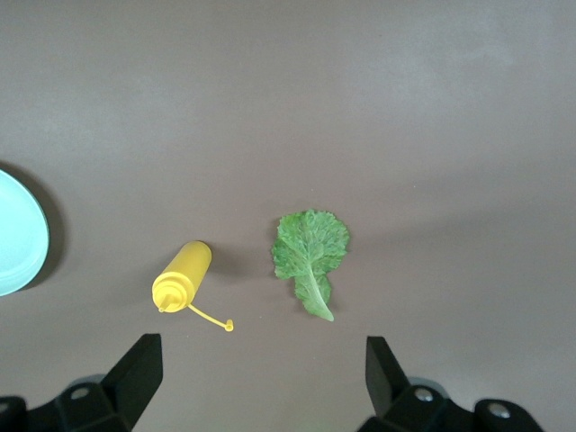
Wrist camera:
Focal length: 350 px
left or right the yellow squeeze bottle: Left.
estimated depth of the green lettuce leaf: 519 mm.
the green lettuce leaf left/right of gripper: Right.
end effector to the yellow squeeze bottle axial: 215 mm.
